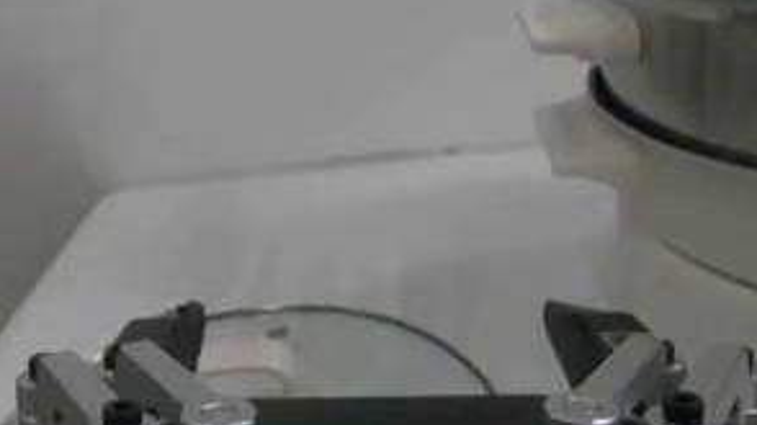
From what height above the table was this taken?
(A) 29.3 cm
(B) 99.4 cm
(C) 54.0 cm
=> A
